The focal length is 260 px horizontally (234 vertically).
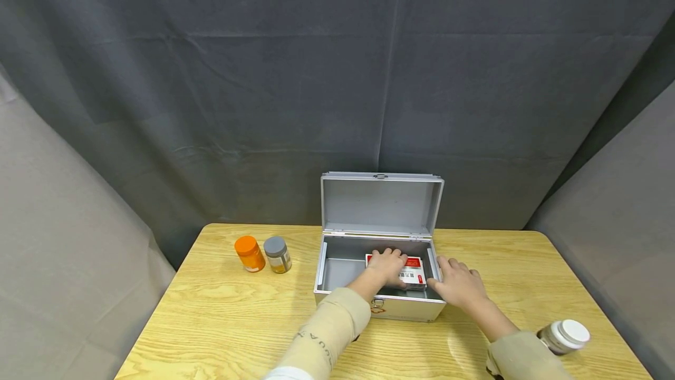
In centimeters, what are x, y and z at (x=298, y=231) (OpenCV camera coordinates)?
(-9.0, 14.2, 77.0)

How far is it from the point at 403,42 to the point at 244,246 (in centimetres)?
56.9

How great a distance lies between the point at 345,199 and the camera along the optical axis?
60.2 centimetres

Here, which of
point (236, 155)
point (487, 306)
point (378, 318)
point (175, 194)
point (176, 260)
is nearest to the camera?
point (487, 306)

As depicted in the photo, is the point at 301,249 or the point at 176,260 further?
the point at 176,260

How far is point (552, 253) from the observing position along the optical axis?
0.670 metres

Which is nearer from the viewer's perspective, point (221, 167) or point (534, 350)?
point (534, 350)

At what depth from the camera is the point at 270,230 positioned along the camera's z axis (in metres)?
0.781

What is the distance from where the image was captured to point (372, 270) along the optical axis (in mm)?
496

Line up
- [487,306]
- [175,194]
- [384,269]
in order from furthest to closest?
1. [175,194]
2. [384,269]
3. [487,306]

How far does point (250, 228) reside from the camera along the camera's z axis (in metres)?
0.798

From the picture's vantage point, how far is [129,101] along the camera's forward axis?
0.510 metres

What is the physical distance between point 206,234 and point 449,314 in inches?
26.99

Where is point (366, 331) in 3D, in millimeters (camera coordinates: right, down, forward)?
(79, 335, 546)

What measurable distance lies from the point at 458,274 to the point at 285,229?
1.561 feet

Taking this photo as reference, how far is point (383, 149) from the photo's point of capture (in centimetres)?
60.3

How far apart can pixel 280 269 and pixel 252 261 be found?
0.071 metres

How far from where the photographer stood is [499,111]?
1.654 feet

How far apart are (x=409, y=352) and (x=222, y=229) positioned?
0.611 meters

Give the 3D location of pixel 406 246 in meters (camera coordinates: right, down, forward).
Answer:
(0.188, 0.155, 0.624)

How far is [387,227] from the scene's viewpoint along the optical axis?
1.999 feet

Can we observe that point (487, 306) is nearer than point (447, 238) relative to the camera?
Yes

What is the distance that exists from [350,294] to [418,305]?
227mm
